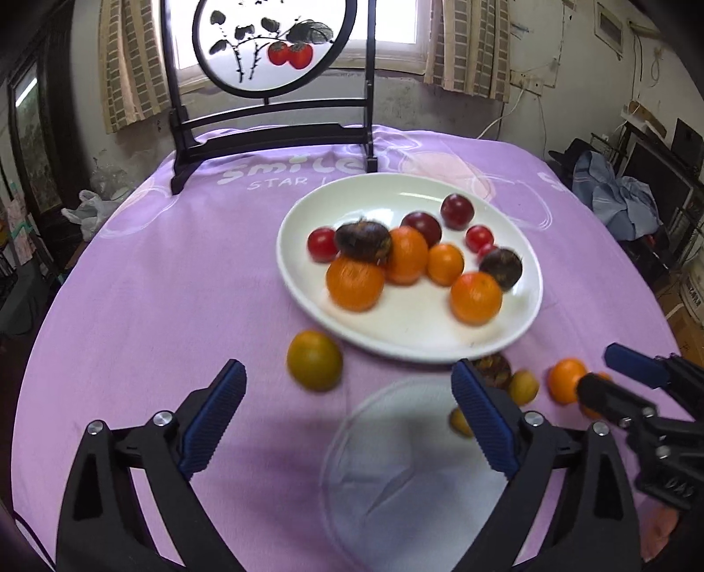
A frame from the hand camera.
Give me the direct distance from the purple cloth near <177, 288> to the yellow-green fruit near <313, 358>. 17.4 cm.
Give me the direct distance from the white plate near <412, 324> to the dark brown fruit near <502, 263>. 9.8 cm.
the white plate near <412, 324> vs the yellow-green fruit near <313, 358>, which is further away The white plate.
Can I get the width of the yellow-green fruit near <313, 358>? 3.6 cm.
